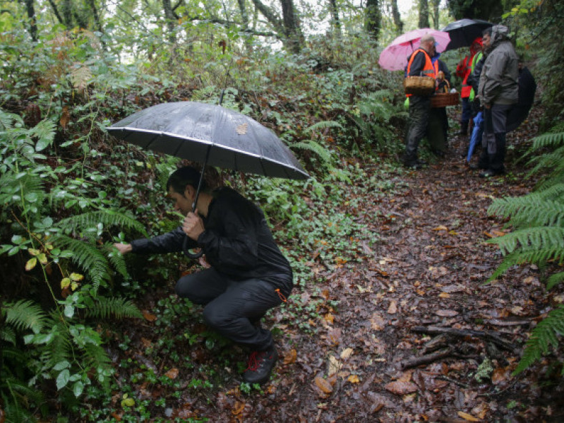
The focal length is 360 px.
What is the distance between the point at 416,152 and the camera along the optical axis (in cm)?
870

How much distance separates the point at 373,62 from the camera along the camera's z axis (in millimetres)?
11356

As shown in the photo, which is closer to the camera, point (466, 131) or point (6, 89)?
point (6, 89)

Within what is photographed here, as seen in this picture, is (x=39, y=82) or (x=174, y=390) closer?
(x=174, y=390)

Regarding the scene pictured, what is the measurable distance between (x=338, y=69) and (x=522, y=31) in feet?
23.3

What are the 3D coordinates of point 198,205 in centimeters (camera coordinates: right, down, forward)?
(-78, -6, 332)

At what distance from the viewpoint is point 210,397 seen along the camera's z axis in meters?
3.14

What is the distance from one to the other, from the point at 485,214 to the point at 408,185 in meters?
1.99

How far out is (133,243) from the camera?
329 centimetres

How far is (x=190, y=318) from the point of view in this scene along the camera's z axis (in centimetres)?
366

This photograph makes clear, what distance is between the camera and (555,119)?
7.57m

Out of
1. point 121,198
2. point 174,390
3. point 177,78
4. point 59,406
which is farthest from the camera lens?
point 177,78

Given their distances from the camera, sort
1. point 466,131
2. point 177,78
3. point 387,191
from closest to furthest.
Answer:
point 177,78 → point 387,191 → point 466,131

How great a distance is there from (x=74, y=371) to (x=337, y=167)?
6.17m

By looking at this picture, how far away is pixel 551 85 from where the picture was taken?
8.00 meters

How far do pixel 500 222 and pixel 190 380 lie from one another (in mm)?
4857

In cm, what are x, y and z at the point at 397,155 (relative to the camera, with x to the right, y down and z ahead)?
(291, -142, 920)

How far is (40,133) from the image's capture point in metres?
3.15

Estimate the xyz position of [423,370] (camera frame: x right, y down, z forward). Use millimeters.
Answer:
(1260, 1420, 3272)

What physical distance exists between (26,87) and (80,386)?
355cm

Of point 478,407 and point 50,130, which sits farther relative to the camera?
point 50,130

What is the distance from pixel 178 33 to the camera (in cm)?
741

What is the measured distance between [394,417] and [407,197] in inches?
194
